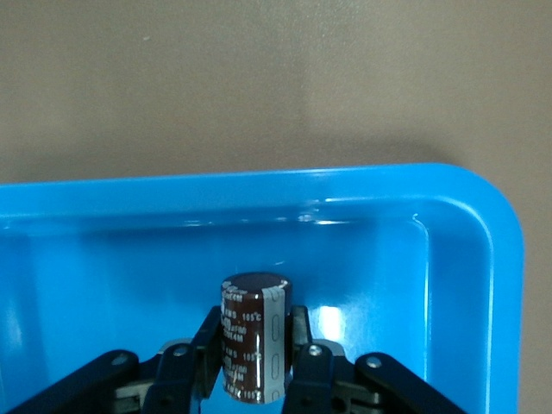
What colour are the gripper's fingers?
The gripper's fingers are black.
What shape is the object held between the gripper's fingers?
It is a cylinder.
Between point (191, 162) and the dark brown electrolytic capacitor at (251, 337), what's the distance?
3.2 in.
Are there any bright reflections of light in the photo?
Yes, there are bright glossy reflections on the tray's surface.
